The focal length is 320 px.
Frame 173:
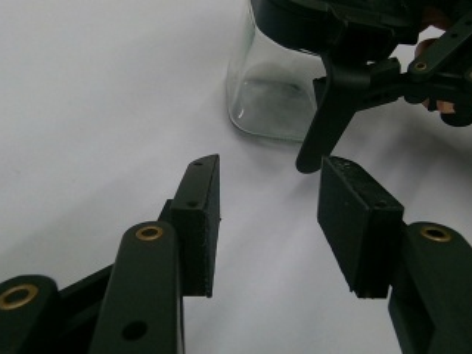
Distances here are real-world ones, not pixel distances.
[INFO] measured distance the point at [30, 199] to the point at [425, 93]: 0.193 metres
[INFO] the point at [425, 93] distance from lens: 0.153 metres
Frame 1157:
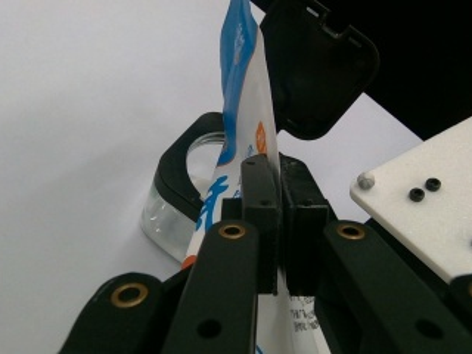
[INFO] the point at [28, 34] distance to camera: 0.295 metres
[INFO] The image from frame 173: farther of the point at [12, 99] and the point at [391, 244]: the point at [12, 99]
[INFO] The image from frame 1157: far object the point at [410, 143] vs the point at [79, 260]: the point at [410, 143]
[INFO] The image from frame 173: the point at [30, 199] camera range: 0.146 metres
